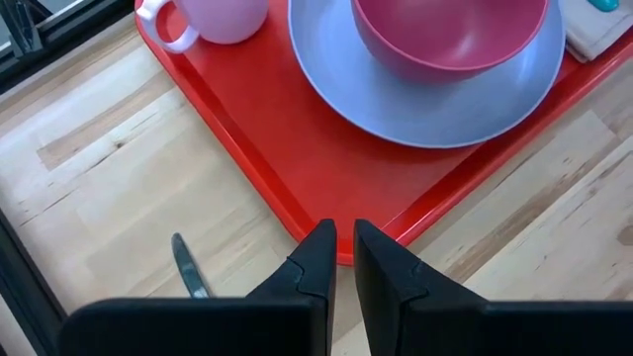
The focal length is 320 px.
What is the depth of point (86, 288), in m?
0.28
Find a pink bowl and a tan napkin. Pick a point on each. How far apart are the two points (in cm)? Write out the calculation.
Pink bowl: pixel (438, 40), depth: about 29.8 cm
Tan napkin: pixel (596, 28), depth: about 30.9 cm
Difference in the image plane: about 15.9 cm
Depth difference = 30.9 - 29.8 = 1.1 cm
Total distance = sqrt(difference in the image plane^2 + depth difference^2) = sqrt(15.9^2 + 1.1^2) = 15.9 cm
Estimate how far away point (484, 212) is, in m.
0.29
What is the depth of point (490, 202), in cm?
29.6
